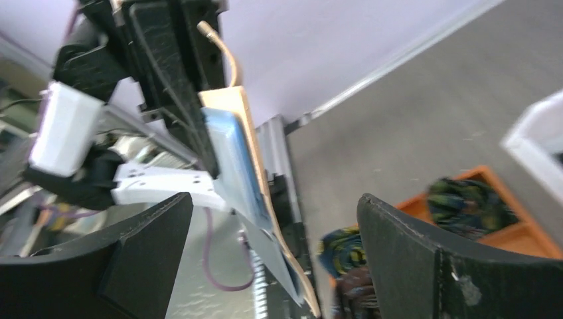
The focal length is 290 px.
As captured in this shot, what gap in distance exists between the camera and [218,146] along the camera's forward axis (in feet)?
0.62

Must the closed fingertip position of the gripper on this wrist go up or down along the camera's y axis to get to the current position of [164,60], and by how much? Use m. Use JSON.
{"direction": "up", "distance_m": 0.087}

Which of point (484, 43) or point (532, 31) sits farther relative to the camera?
point (484, 43)

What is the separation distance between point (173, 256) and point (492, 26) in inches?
26.39

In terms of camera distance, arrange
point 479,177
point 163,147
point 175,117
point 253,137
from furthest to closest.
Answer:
point 163,147, point 479,177, point 175,117, point 253,137

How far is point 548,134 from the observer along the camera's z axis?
0.38 metres

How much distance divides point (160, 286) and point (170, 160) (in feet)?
2.65

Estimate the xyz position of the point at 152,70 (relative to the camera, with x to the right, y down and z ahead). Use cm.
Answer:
(-9.3, -6.9, 21.1)

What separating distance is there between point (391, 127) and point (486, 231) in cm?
26.8

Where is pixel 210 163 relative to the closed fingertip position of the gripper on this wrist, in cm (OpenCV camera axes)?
(-4.5, -1.7, 5.5)

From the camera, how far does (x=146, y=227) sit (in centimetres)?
9.8

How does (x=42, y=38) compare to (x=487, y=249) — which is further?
(x=42, y=38)

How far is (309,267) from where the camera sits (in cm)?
51.6

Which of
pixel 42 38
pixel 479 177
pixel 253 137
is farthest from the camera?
pixel 42 38

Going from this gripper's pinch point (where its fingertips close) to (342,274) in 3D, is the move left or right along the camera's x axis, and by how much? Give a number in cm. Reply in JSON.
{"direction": "right", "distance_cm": 9.7}

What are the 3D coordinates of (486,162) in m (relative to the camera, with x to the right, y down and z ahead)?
(0.309, -0.001, 0.422)

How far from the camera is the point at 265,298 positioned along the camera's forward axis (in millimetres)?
534

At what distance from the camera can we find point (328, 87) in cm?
76.1

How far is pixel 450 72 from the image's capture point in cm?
53.6

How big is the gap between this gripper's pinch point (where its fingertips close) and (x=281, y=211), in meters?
0.46

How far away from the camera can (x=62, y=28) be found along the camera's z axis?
1.852ft

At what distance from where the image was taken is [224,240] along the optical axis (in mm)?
686

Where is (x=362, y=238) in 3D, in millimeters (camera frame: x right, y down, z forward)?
(41, 37, 140)

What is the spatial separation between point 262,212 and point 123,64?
9.10 inches

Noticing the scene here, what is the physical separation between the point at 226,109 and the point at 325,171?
1.502 ft

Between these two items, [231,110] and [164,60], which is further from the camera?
[164,60]

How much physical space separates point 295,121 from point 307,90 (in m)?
0.09
